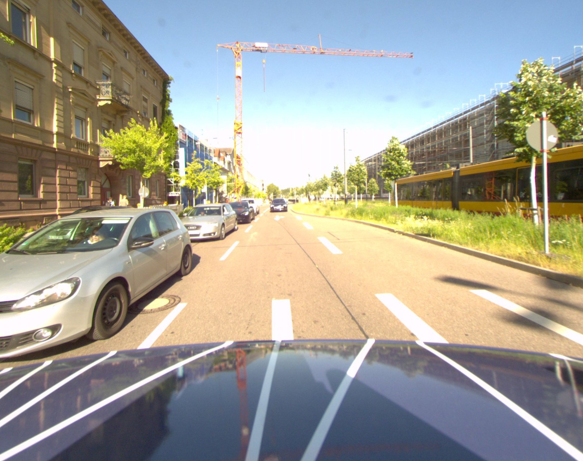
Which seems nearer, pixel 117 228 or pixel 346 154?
pixel 117 228

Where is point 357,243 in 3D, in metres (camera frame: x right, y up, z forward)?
(2.30, -0.41, 9.92)

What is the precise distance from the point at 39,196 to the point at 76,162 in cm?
319

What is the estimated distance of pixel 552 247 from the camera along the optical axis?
6658 mm

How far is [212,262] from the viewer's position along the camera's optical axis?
7528 millimetres

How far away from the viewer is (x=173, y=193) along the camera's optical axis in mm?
31562

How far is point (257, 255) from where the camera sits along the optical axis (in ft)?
26.9

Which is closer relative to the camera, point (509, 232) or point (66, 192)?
point (509, 232)

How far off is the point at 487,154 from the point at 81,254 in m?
71.3

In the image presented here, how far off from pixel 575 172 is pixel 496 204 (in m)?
3.96

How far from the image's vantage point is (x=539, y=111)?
27.3ft

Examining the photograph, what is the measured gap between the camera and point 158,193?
27.4 meters

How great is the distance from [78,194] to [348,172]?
22.5 meters

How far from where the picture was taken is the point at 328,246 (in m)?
9.37

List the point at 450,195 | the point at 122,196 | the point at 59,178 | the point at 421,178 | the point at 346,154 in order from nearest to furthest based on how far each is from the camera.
1. the point at 59,178
2. the point at 450,195
3. the point at 122,196
4. the point at 421,178
5. the point at 346,154

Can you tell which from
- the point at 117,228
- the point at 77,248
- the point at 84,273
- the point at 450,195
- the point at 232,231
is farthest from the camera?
the point at 450,195

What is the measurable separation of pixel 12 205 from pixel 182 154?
1827cm

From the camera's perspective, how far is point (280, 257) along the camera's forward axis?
789cm

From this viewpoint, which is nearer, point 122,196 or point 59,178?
point 59,178

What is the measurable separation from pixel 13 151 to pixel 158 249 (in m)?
13.3

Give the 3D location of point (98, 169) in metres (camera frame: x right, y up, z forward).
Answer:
(-12.94, 4.10, 17.42)

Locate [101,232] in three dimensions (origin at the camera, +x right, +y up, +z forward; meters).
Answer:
(-2.82, -0.02, 3.96)

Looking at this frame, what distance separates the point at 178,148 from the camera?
1263 inches
